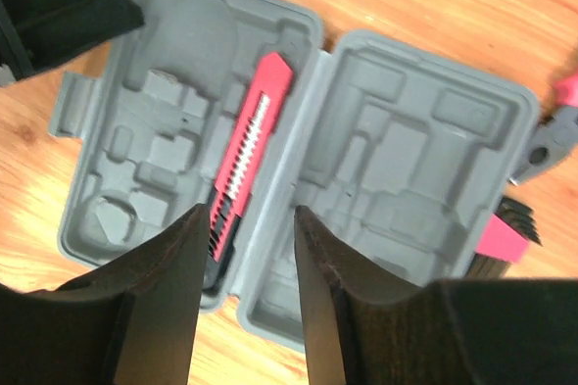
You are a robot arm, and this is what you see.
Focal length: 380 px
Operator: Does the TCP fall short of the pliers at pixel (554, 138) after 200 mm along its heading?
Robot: no
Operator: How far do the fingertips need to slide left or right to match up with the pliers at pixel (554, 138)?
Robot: 17.5 cm to the right
